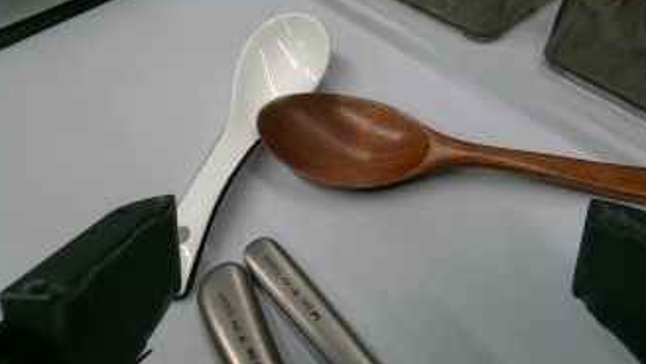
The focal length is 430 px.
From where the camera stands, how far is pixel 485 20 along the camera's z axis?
0.197 m

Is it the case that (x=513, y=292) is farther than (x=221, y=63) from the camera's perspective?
No

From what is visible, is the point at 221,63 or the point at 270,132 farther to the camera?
the point at 221,63

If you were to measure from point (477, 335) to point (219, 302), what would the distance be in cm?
7.8

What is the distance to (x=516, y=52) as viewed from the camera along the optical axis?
0.650 ft

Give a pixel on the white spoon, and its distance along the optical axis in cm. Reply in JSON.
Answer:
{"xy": [255, 91], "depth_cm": 18.3}

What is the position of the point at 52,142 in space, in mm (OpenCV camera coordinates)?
(-124, -18, 198)

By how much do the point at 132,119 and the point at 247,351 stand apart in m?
0.129

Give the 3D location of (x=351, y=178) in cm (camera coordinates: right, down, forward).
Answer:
(1.0, -0.1, 15.3)

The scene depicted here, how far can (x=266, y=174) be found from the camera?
0.170 m

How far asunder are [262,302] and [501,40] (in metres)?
0.165

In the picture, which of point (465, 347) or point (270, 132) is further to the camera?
point (270, 132)

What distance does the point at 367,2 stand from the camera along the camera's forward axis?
9.37 inches

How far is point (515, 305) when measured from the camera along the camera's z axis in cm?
12.7

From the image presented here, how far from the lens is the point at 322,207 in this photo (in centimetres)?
15.7

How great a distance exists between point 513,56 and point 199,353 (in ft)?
0.591

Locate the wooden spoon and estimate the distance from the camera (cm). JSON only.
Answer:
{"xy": [359, 144], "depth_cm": 16.0}

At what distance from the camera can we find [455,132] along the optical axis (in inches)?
6.75

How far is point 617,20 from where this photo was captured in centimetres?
15.4
